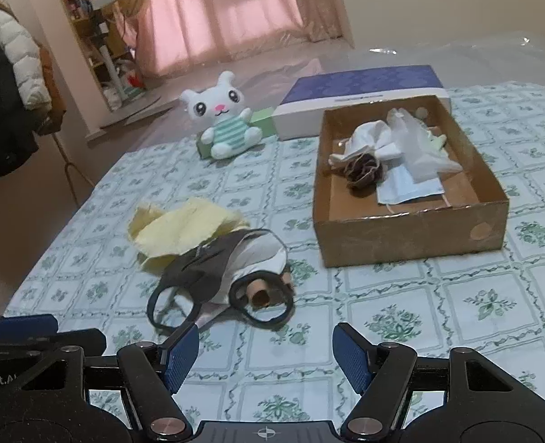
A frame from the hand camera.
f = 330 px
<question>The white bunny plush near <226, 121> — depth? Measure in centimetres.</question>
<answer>around 65.7 centimetres</answer>
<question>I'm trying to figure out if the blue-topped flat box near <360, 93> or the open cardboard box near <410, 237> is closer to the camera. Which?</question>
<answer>the open cardboard box</answer>
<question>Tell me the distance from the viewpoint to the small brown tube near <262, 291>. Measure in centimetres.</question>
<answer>around 34.3 centimetres</answer>
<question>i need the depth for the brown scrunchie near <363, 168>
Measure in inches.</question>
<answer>around 17.9 inches</answer>
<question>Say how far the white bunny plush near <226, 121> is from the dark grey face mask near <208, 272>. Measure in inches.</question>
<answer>around 16.3 inches</answer>
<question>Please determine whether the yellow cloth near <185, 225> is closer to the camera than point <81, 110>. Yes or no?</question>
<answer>yes</answer>
